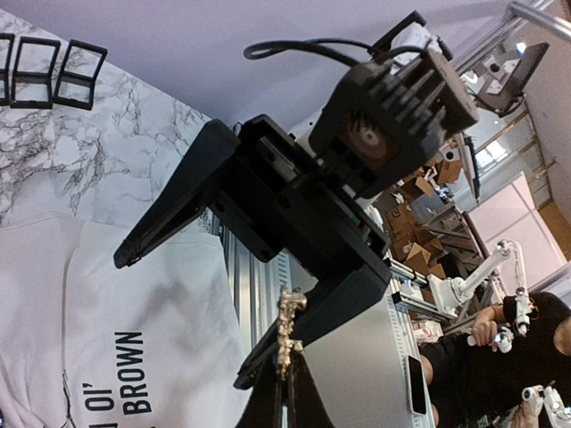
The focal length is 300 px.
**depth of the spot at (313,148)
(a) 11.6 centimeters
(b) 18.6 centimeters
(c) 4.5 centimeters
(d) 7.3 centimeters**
a

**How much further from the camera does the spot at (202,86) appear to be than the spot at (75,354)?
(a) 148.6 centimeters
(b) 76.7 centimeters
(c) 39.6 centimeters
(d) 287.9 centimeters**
c

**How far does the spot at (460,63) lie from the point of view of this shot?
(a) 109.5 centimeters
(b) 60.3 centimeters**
b

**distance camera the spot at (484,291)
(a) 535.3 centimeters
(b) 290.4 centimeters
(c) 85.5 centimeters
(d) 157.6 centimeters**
b

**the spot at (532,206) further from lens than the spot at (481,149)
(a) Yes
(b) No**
b

